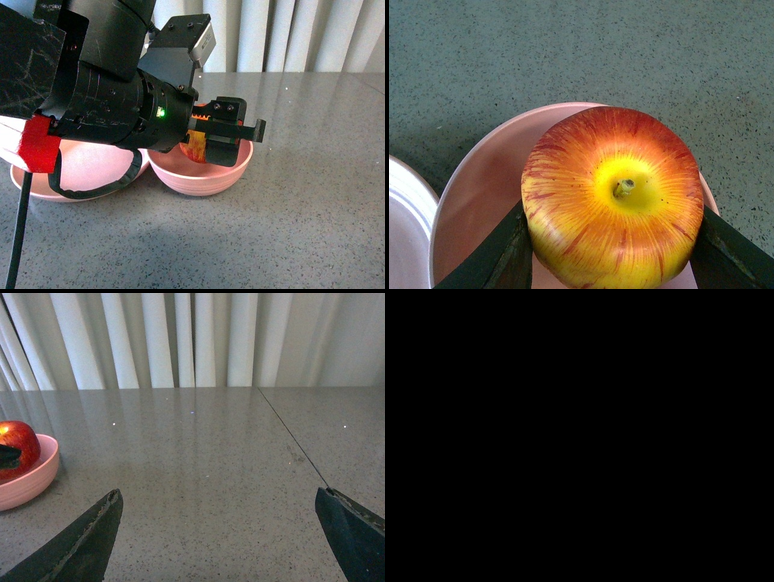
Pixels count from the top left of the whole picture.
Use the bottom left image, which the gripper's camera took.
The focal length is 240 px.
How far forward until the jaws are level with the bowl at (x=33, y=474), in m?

about 0.145 m

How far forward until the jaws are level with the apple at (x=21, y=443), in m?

about 0.186 m

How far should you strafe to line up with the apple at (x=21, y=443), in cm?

23.0 cm to the left

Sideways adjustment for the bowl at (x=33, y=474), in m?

0.196 m to the left

